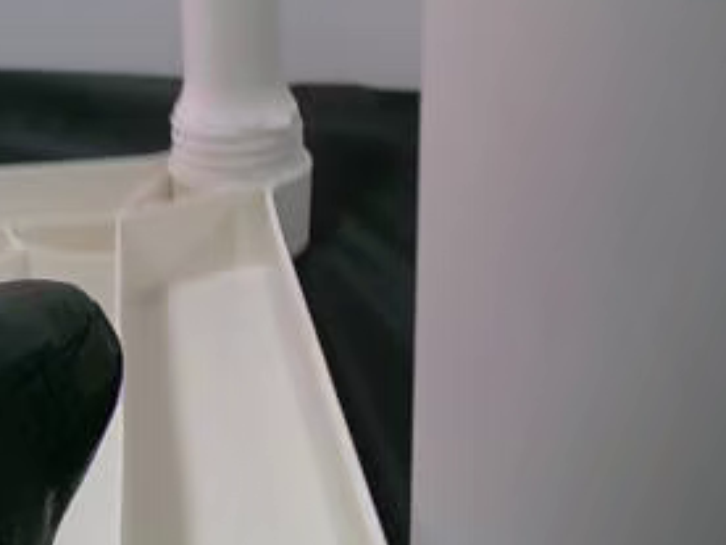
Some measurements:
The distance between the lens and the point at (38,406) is 7.9 centimetres.
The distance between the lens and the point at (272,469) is 25.5 centimetres.
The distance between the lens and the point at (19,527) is 7.3 centimetres.
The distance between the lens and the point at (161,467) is 26.0 centimetres.
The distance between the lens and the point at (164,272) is 35.4 centimetres.
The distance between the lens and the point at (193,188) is 39.3 centimetres.
